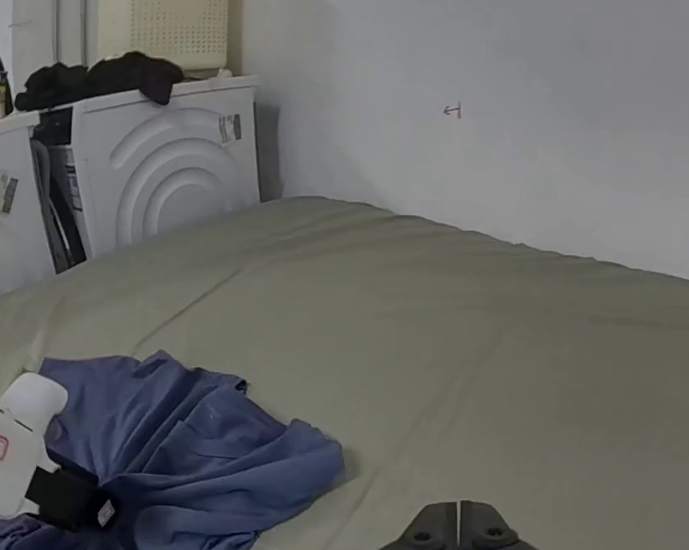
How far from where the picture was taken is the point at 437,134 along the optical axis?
1136 millimetres

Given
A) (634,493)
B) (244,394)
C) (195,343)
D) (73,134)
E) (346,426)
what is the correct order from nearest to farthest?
1. (634,493)
2. (346,426)
3. (244,394)
4. (195,343)
5. (73,134)

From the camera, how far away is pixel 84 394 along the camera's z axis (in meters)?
0.547

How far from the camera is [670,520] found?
30.3 centimetres

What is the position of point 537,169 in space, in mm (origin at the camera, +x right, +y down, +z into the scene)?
(424, -245, 987)

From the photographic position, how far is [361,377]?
0.550 m

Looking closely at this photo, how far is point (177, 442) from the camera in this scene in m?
0.441

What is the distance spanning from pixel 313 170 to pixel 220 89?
0.385 m

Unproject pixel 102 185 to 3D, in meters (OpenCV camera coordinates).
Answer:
(-0.593, -0.216, 1.067)

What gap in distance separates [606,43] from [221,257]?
34.93 inches

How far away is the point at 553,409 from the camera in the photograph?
46.1 cm

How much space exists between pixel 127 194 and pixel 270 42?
0.685 meters

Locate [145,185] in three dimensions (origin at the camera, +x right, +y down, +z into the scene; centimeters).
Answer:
(-51.5, -22.9, 115.6)

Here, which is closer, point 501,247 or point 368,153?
point 501,247

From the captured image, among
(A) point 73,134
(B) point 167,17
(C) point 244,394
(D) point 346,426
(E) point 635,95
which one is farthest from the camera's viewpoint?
(B) point 167,17

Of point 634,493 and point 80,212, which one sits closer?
point 634,493

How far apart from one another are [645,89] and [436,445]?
0.814 meters

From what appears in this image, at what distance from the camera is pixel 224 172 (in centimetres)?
134.3

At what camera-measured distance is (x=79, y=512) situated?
0.319 m

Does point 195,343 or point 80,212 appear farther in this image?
point 80,212

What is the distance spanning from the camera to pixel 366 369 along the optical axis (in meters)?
0.564

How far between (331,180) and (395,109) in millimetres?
319

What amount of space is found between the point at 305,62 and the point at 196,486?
128.0 centimetres
